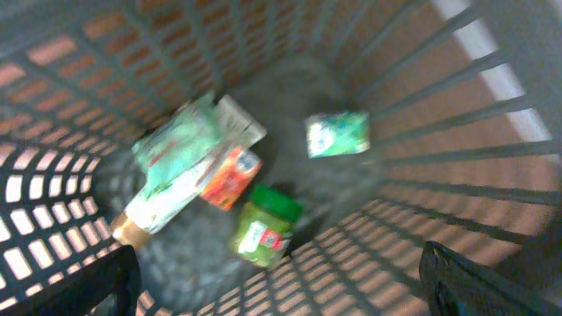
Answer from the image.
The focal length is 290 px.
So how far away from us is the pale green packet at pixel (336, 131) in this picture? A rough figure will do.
Depth: 15 inches.

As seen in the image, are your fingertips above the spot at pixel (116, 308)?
Yes.

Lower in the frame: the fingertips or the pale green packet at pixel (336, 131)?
The fingertips are lower in the frame.

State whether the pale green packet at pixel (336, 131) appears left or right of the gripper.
Right, as far as I can tell.

